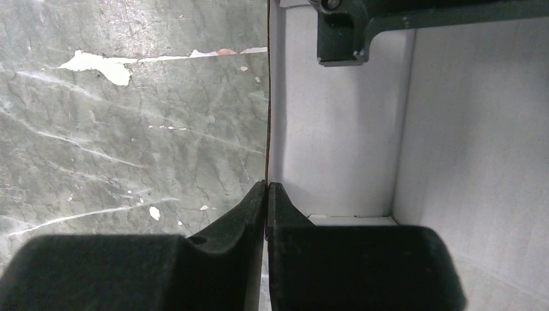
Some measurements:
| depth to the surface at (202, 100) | 15 cm |
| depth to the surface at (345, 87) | 15 cm |
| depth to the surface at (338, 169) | 16 cm |
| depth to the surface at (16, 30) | 13 cm |
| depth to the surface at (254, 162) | 16 cm |
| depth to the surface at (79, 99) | 14 cm |
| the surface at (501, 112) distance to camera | 10 cm |
